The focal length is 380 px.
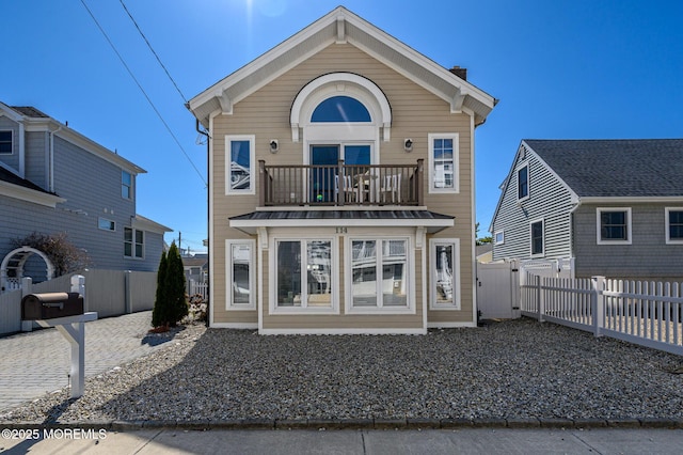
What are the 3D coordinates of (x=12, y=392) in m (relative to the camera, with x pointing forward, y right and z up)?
(5.24, -4.53, -2.27)

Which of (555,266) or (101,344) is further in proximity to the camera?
(555,266)

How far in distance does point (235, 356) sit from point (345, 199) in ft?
14.5

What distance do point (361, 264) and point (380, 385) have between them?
403cm

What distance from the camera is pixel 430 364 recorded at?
627 cm

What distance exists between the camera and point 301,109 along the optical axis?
1008cm

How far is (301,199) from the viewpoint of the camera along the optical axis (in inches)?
384

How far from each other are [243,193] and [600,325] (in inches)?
353

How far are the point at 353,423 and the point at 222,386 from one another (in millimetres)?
2138

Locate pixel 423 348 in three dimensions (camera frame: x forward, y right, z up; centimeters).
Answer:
(741, 159, -236)

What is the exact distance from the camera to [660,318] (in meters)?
7.02

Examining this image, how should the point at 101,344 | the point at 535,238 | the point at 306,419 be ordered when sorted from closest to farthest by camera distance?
the point at 306,419
the point at 101,344
the point at 535,238

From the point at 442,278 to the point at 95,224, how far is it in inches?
566

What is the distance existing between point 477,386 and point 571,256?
10.8 meters

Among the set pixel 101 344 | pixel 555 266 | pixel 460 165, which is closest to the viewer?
pixel 101 344

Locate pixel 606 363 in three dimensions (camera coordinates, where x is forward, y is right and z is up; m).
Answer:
(6.32, 4.40, -2.26)

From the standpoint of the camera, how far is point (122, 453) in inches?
142

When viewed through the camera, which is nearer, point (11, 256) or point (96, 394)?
point (96, 394)

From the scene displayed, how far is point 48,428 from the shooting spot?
4.08m

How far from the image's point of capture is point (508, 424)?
407 centimetres

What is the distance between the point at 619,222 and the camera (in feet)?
45.9

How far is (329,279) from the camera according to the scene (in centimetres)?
903

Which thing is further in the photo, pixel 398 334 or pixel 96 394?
pixel 398 334
